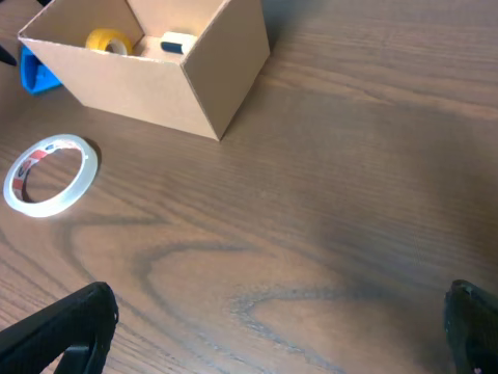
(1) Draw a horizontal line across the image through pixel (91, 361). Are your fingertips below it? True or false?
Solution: false
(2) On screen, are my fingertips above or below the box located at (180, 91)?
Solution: below
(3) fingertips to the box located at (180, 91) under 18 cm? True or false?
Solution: false
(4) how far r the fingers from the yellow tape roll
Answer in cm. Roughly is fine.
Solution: 40
